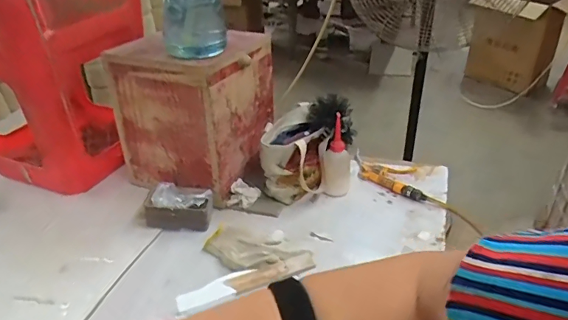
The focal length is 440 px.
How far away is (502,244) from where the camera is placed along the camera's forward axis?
25.2cm

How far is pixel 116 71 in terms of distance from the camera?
0.867m

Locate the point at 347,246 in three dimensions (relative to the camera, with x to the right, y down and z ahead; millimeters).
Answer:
(117, 161, 817)

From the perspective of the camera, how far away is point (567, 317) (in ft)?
0.649

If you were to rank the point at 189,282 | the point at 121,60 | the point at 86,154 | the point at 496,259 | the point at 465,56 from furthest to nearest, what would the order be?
the point at 465,56 → the point at 86,154 → the point at 121,60 → the point at 189,282 → the point at 496,259

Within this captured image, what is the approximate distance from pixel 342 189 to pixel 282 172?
14.2cm

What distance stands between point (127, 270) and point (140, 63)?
0.384 metres

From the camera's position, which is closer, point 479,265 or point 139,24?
point 479,265

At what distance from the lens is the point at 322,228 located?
0.853 m

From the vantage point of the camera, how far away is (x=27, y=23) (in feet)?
2.456

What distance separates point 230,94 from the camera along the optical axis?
850 millimetres

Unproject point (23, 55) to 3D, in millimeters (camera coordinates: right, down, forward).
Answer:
(-459, -184, 772)

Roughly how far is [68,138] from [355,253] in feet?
2.058

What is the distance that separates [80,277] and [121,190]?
0.862 ft

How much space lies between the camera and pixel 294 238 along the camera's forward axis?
0.827 meters

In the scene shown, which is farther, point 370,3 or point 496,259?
point 370,3

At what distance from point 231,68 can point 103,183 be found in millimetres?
415

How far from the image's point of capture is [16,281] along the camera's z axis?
2.456ft

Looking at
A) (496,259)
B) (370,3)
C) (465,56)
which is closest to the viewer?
(496,259)

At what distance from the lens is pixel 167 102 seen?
842 millimetres

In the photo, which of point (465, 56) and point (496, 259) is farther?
point (465, 56)

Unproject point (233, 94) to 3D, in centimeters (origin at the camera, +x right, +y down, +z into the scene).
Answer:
(-10.0, -13.0, 86.4)

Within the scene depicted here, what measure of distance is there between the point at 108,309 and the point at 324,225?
1.339 feet
